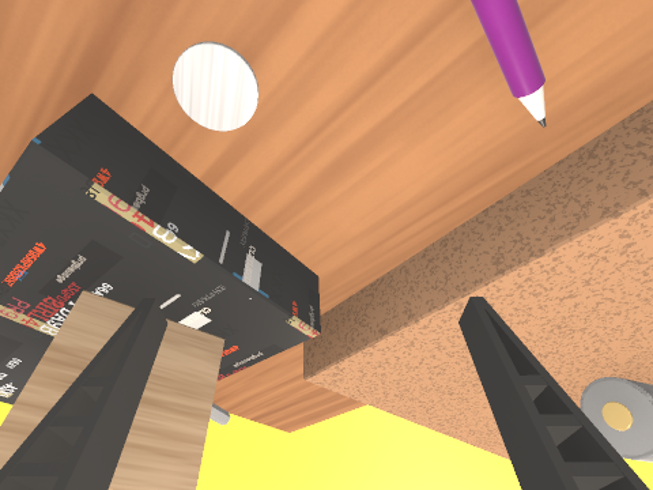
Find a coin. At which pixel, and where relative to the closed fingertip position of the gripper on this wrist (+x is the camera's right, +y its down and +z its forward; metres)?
(215, 86), offset (-0.027, -0.063, -0.002)

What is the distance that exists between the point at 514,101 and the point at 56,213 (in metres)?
0.133

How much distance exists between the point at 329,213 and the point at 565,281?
3.24 inches

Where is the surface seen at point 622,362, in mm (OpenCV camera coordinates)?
(132, 53, 158)

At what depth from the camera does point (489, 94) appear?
0.102m

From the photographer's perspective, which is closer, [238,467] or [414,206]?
[414,206]

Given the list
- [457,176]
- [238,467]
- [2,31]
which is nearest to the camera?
[2,31]

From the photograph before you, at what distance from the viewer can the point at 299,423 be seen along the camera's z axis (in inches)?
11.00

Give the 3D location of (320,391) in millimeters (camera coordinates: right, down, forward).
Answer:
(-5, 103, 238)

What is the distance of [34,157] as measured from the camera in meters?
0.074

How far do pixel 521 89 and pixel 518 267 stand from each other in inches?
2.07

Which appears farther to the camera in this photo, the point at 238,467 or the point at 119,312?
the point at 238,467

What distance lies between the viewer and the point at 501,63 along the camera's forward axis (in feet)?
0.300

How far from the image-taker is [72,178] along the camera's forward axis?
7.8 cm

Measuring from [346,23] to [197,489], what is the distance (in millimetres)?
545

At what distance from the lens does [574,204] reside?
10.7 cm

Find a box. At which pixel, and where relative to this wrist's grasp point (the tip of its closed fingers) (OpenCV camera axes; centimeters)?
(109, 245), offset (-5.8, -1.8, -0.2)

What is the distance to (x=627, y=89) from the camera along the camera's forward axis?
10.4 centimetres

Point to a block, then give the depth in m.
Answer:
[161,413], 0.099 m

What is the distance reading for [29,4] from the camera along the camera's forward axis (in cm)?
8.0
